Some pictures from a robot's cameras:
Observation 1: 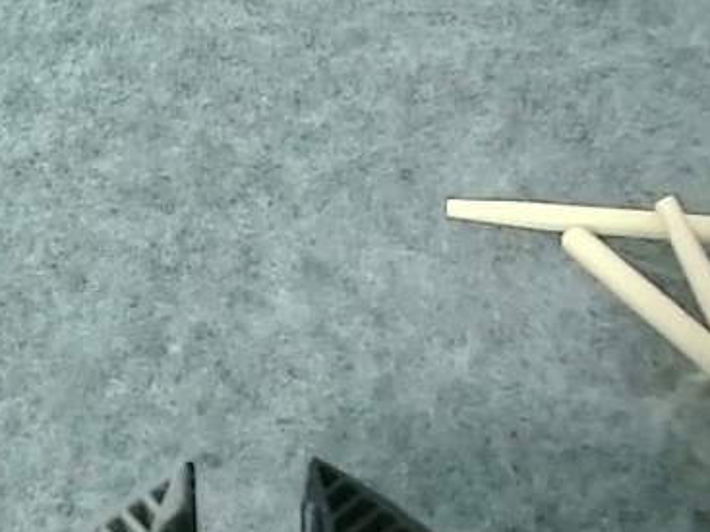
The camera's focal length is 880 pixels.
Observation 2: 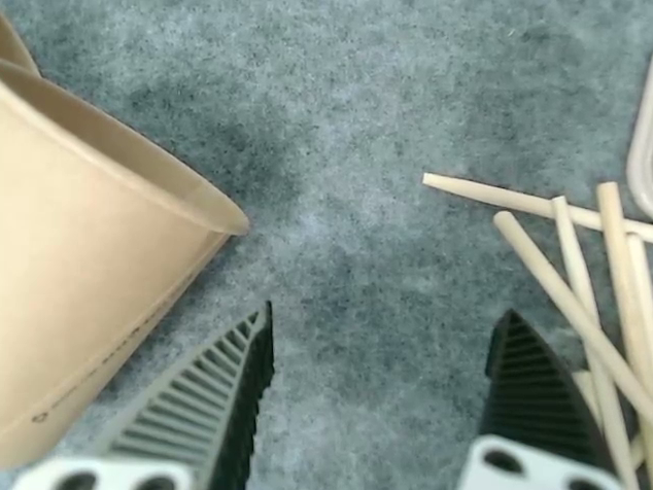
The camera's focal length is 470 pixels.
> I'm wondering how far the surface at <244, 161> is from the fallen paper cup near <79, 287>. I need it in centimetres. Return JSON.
{"answer_cm": 8.5}
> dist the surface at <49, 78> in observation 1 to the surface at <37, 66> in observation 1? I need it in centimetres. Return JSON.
{"answer_cm": 0.5}
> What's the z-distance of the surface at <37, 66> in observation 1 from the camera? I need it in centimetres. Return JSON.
{"answer_cm": 21.0}
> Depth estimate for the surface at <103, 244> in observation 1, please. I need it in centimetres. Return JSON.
{"answer_cm": 19.1}
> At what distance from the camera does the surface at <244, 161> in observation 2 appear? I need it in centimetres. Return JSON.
{"answer_cm": 16.5}
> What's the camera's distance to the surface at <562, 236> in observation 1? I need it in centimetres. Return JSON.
{"answer_cm": 17.8}
